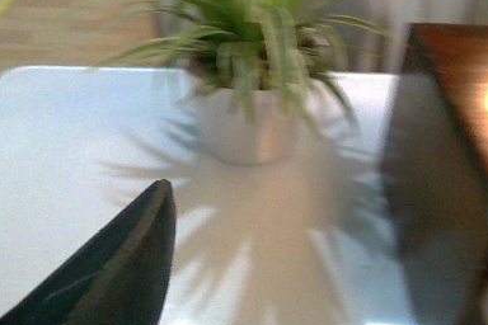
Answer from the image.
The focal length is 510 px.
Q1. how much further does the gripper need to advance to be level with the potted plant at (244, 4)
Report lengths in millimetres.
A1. 408

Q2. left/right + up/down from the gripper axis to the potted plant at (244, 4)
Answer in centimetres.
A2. 4.5 to the left, 10.8 down

